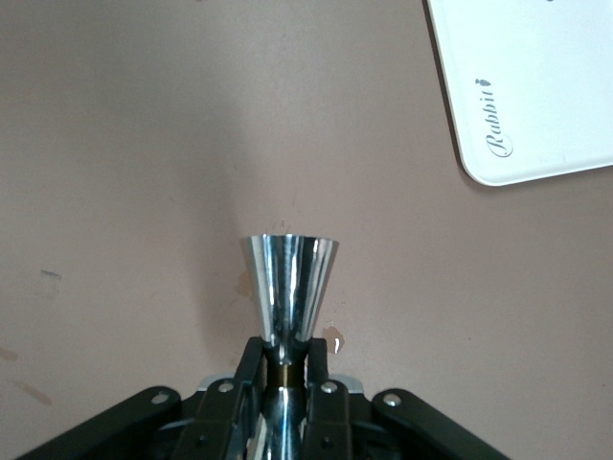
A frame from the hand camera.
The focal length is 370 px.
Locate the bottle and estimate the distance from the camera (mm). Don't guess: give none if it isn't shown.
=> none
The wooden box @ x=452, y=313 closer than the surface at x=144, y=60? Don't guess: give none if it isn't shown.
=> none
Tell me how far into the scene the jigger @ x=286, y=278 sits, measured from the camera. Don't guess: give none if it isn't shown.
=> roughly 136 millimeters
